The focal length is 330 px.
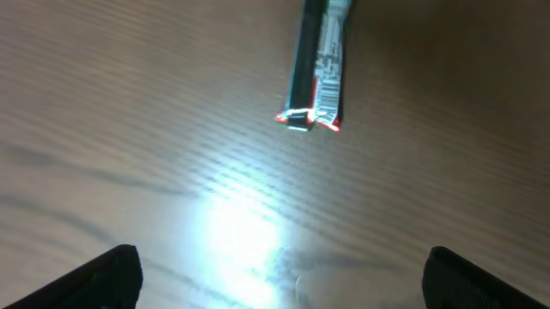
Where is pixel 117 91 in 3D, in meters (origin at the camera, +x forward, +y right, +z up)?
(0.223, -0.106, 0.042)

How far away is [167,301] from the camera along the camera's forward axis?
25.5cm

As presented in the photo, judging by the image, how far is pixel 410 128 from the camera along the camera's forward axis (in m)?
0.204

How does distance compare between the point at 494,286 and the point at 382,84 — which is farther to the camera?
the point at 382,84

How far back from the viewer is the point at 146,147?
22.9cm

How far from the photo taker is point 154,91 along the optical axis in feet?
0.720

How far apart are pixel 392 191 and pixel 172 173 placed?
0.490 feet

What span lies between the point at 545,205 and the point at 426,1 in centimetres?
14.7

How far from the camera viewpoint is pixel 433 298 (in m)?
0.090

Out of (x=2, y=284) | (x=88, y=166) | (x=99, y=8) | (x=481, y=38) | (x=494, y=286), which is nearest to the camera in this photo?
(x=494, y=286)

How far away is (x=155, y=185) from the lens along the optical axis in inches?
9.22

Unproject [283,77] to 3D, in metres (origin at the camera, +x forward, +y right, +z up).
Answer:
(0.207, 0.005, 0.048)

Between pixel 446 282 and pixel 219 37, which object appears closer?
pixel 446 282

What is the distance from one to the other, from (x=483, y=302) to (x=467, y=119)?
0.159 meters

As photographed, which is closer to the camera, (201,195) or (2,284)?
(201,195)

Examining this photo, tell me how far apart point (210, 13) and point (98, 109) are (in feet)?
0.335

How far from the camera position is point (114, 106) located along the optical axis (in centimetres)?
22.5

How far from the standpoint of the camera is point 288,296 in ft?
0.789

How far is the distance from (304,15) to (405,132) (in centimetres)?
9.5

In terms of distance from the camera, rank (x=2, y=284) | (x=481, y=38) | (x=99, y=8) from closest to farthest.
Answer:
(x=481, y=38) < (x=99, y=8) < (x=2, y=284)

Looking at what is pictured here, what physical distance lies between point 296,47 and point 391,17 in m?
0.059

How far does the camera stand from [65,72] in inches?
8.84

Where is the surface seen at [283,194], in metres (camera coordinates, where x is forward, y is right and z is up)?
(0.224, 0.006, -0.027)
